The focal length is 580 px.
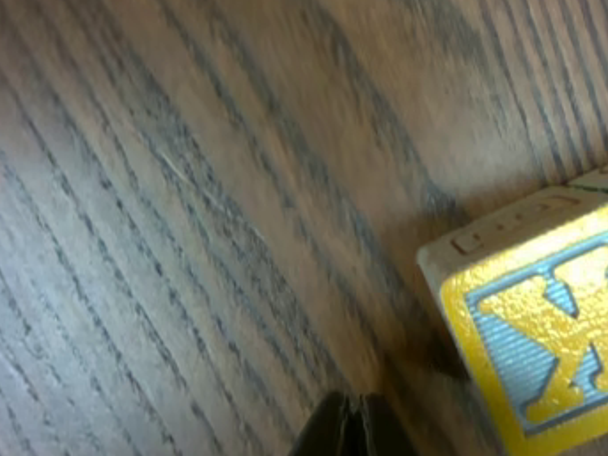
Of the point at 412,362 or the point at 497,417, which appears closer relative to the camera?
the point at 497,417

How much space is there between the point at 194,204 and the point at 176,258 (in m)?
0.011

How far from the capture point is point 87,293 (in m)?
0.116

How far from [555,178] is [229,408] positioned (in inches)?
3.03

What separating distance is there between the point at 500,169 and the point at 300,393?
5.8 centimetres

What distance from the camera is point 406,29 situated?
103 millimetres

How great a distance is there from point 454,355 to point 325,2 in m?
0.071

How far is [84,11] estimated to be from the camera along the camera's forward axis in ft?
0.357

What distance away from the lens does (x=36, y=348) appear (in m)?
0.118

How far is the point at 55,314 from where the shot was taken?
0.385ft

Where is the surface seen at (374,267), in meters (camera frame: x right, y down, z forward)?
(0.014, 0.007, 0.109)

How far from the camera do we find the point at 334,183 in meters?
0.108

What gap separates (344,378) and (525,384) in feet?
0.135

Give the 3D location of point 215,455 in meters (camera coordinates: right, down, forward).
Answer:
(-0.017, 0.045, 0.117)

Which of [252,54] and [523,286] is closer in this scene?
[523,286]

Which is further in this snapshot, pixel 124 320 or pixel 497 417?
pixel 124 320

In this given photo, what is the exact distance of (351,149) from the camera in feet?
0.350

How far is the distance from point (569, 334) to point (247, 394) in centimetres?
6.3

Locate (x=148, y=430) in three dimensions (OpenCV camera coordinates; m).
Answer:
(-0.031, 0.040, 0.118)

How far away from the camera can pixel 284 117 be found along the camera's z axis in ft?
0.352

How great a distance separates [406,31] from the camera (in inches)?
4.05
